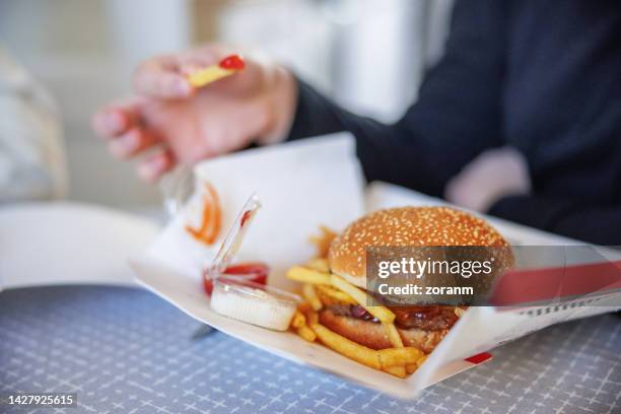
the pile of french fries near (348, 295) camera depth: 540 millimeters.
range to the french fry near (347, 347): 525 millimeters.
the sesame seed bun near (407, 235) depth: 542 millimeters.
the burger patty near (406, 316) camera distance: 523 millimeters.
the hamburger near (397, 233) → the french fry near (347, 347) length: 75 millimeters.
